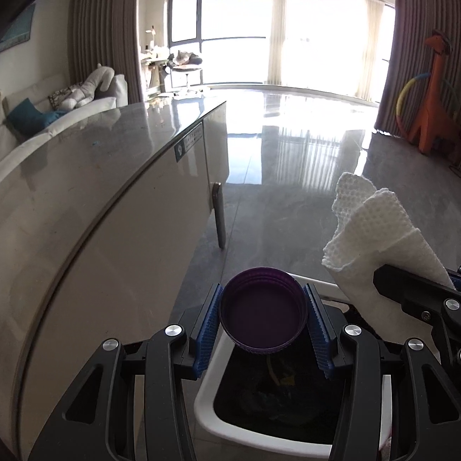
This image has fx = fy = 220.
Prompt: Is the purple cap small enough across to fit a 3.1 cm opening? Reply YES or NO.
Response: NO.

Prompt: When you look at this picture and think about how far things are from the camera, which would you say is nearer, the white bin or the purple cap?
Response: The purple cap.

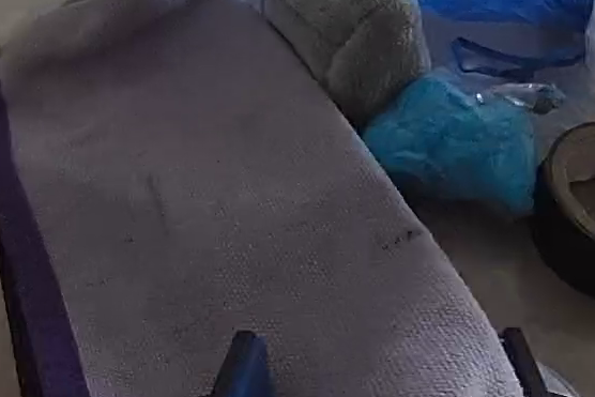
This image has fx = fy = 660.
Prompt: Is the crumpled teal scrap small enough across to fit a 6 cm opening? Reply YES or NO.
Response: YES.

